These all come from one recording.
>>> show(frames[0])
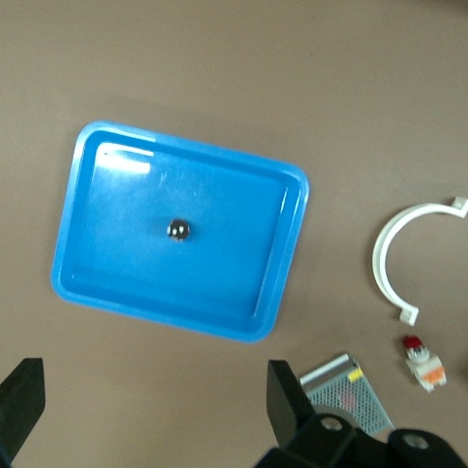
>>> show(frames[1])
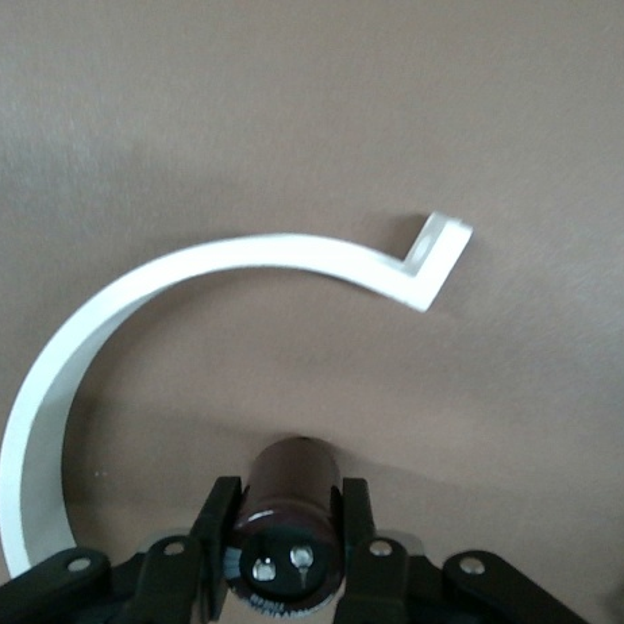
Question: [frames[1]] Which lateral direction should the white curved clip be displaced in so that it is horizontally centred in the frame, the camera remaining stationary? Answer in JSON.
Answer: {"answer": "right"}

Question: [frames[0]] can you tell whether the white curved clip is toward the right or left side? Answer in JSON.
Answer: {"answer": "right"}

